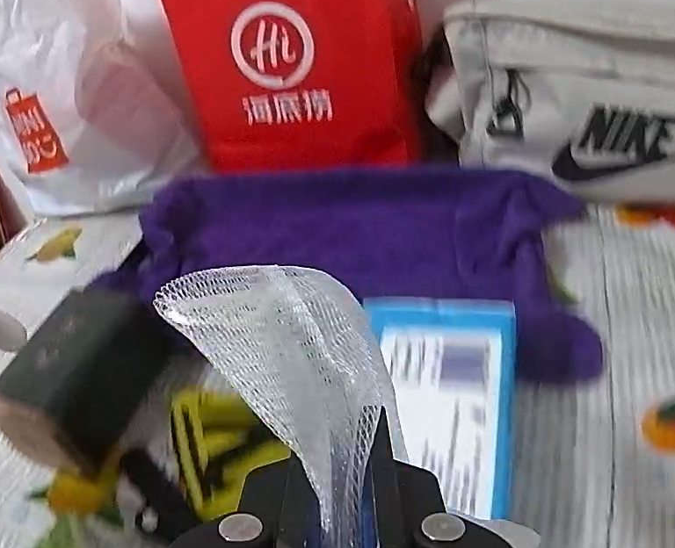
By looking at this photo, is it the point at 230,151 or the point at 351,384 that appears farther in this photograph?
the point at 230,151

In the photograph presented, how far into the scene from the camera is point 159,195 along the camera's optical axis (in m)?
0.529

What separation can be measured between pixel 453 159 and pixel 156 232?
1.030 ft

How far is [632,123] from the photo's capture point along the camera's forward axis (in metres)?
0.399

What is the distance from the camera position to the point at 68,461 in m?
0.296

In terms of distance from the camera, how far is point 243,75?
0.509 metres

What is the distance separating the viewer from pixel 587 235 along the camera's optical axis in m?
0.427

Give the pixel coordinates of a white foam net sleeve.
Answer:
(293, 352)

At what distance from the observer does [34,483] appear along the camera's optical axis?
31.1 cm

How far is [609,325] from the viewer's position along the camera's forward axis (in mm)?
344

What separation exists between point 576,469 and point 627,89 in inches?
12.43

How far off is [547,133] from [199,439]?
0.367m

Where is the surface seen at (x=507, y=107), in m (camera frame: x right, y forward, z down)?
(0.150, 0.446, -0.147)

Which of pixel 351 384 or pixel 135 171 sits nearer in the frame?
pixel 351 384

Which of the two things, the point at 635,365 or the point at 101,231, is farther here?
the point at 101,231

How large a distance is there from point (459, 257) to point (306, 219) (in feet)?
0.507

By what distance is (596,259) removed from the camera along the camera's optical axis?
402 mm

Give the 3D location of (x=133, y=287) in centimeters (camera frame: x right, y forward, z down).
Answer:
(-17.4, 43.9, 1.1)
